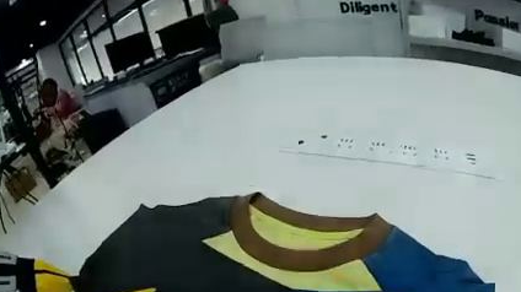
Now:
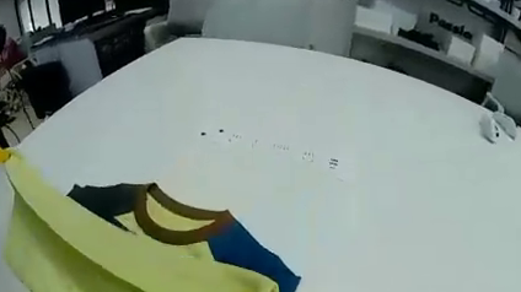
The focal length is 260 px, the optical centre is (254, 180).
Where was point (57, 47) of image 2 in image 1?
[111, 94]
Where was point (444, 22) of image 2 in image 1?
[489, 17]
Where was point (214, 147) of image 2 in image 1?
[320, 155]
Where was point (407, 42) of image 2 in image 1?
[463, 43]
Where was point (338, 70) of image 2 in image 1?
[421, 69]
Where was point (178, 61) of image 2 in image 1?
[246, 82]
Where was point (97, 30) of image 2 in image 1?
[150, 72]
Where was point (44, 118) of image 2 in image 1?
hidden
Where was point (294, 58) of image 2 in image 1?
[371, 64]
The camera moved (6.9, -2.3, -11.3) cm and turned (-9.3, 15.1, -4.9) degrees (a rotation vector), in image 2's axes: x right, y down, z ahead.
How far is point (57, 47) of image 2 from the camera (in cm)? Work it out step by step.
Match in image 1: (111, 94)
Lens distortion: too large to triangulate
Depth by eye ≈ 159.0 cm
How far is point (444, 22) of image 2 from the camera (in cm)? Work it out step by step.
Match in image 1: (489, 17)
Lens distortion: too large to triangulate
Depth by eye ≈ 159.6 cm
